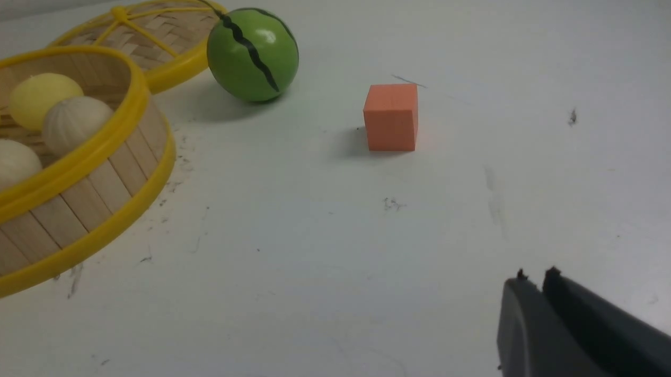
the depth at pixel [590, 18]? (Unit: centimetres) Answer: 43.0 cm.
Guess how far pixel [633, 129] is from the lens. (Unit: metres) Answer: 0.319 m.
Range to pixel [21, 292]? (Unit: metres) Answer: 0.310 m.
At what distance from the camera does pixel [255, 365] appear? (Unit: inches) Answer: 9.7 in.
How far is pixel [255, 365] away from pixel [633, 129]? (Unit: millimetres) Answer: 282 mm.
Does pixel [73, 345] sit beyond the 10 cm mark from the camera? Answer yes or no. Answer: Yes.
